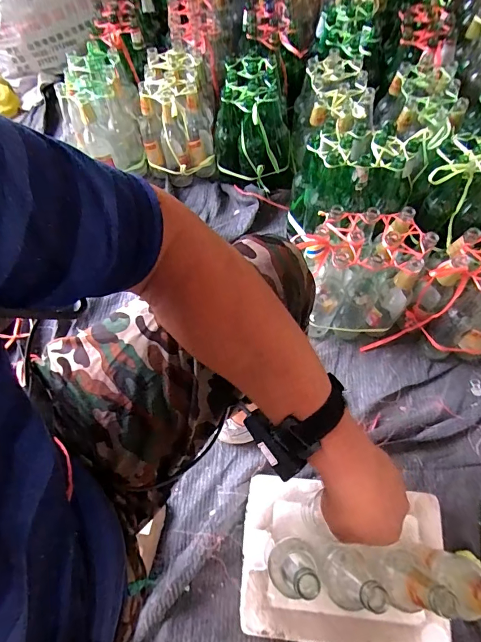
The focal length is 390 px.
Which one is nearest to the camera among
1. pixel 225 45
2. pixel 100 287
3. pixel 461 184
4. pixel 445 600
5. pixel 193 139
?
pixel 100 287

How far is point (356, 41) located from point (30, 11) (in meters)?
0.945

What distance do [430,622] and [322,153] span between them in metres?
0.877

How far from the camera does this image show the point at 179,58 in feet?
3.377

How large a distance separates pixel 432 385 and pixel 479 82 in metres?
0.849

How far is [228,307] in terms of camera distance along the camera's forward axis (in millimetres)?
320

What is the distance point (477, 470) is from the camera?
810 millimetres

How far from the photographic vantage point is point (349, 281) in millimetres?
842

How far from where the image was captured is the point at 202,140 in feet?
3.550

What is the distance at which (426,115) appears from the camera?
0.909m

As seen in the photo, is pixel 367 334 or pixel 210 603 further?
pixel 367 334

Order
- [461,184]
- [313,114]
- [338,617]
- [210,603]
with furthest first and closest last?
[313,114]
[461,184]
[210,603]
[338,617]

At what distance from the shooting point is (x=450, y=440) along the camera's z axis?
0.836m

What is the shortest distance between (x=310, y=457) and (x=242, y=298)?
0.473 ft

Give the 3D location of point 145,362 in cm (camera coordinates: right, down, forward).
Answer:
(-9.8, 4.3, 40.3)

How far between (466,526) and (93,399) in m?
0.767

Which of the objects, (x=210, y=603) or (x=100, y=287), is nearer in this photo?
(x=100, y=287)

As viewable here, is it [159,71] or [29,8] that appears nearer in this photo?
[159,71]

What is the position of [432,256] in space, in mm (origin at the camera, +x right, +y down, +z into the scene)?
(418, -140, 852)

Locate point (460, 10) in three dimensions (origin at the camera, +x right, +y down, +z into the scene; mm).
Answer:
(691, -973, 1228)

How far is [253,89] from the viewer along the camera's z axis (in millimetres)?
967

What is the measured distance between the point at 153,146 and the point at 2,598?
109.4cm

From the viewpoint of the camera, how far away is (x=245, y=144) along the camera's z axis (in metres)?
1.021
